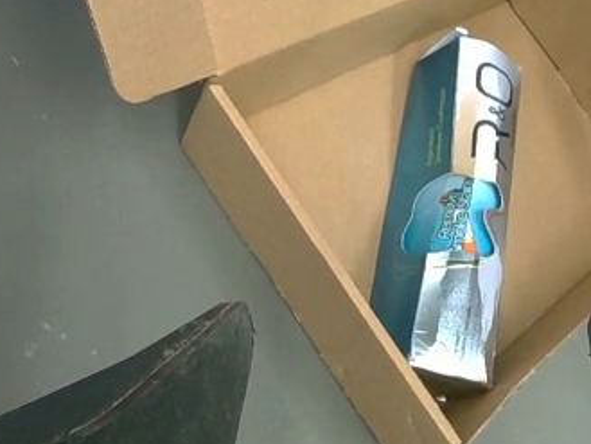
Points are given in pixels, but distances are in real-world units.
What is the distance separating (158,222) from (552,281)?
0.225 metres

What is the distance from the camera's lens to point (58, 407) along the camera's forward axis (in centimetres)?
9.6

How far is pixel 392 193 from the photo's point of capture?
376 millimetres

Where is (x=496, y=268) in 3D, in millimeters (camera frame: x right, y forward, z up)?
(98, 331, -23)

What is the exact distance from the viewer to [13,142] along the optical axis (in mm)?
324

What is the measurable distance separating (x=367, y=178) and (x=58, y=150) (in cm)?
15.0

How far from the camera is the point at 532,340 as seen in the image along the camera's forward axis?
0.358 m

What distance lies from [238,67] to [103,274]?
0.106 metres

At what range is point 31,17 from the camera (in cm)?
34.5

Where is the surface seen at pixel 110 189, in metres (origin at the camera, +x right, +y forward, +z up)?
(-0.081, 0.331, 0.014)

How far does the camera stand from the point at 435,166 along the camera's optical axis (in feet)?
1.166

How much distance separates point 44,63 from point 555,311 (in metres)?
0.291

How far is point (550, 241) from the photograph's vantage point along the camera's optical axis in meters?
0.408

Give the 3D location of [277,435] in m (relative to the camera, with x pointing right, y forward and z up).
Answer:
(-0.007, 0.319, -0.096)

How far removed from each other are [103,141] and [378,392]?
0.553 feet

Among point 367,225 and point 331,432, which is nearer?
point 331,432

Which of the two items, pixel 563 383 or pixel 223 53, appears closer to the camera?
pixel 223 53

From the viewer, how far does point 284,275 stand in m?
0.328

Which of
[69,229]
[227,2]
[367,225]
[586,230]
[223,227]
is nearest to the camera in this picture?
[227,2]

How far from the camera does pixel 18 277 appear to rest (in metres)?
0.307

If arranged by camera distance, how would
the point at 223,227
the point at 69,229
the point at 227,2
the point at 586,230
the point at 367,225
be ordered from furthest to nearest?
the point at 586,230
the point at 367,225
the point at 223,227
the point at 69,229
the point at 227,2

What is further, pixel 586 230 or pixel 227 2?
pixel 586 230

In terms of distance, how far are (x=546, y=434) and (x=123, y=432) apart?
327 mm
